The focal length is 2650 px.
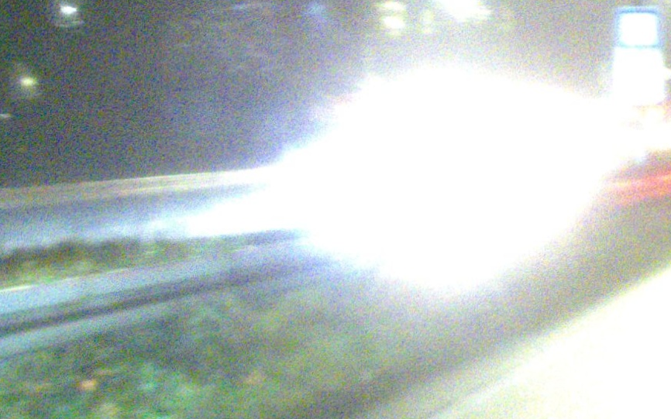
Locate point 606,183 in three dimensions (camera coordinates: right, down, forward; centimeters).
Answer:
(308, -29, 3015)

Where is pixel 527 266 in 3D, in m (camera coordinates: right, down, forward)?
(1.64, 0.48, 22.74)

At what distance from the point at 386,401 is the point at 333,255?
9.39ft

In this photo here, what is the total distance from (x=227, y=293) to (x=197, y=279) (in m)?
0.65

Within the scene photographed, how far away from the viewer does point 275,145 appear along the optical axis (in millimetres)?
62557

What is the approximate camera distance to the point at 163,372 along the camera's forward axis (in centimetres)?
1304

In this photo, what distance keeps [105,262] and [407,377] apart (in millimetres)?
3172

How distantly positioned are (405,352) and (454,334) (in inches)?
53.2

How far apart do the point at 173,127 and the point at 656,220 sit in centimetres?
2888

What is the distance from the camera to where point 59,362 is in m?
11.9

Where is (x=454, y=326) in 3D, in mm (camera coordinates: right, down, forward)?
(808, 791, 18103)

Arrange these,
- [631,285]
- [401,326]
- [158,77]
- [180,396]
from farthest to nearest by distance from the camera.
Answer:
[158,77] > [631,285] > [401,326] > [180,396]

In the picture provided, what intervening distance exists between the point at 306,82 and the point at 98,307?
165ft

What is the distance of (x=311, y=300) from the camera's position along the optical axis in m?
18.5

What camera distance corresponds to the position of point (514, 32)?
37308mm

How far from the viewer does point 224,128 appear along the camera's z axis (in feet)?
206

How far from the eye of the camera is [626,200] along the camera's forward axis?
30.2m

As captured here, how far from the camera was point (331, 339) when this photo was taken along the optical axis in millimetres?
16439

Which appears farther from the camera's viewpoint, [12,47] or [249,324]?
[249,324]

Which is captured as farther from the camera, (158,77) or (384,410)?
(158,77)

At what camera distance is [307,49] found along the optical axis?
2457 inches

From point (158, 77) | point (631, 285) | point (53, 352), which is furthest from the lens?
point (158, 77)

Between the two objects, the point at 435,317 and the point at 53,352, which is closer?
the point at 53,352
